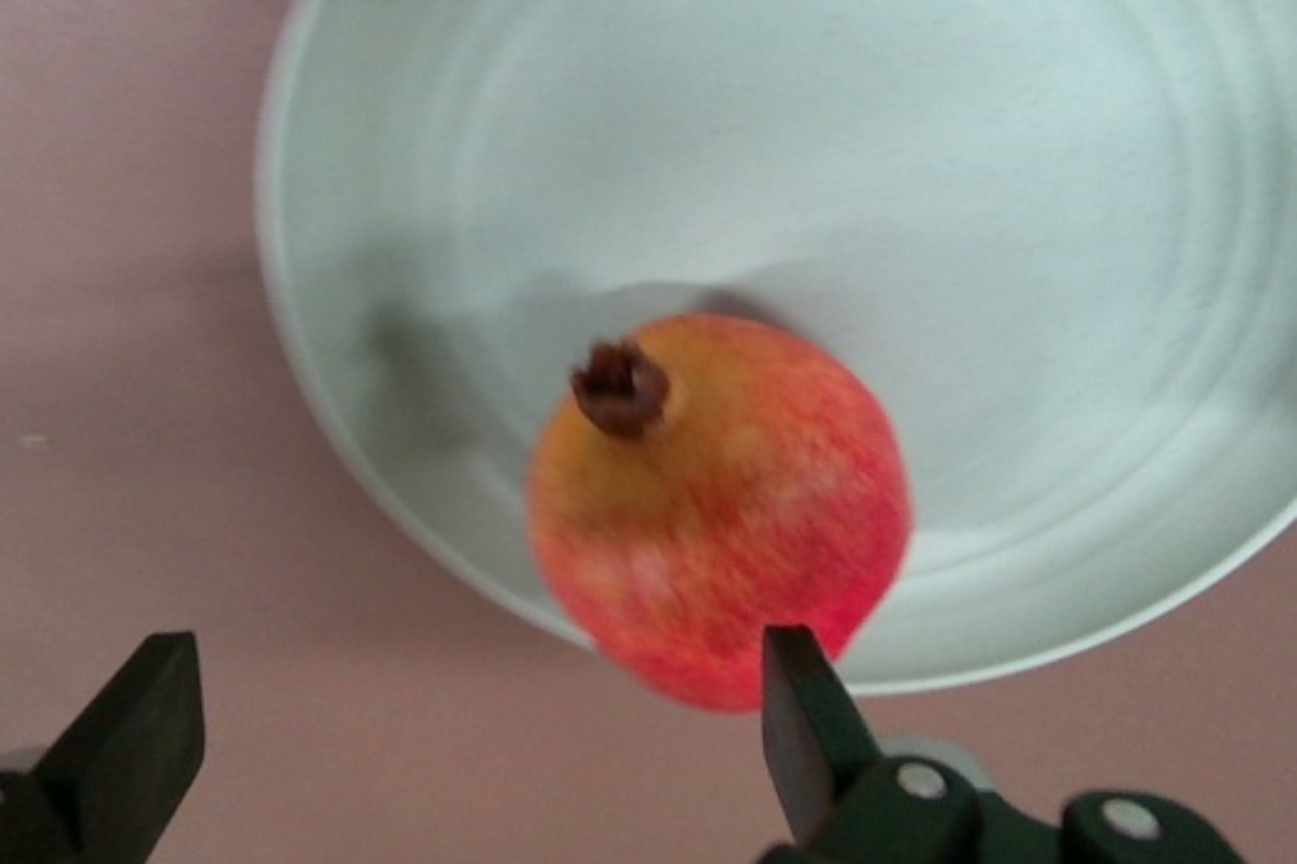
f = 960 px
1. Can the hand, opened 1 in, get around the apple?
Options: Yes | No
No
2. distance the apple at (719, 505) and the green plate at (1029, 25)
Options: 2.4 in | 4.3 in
4.3 in
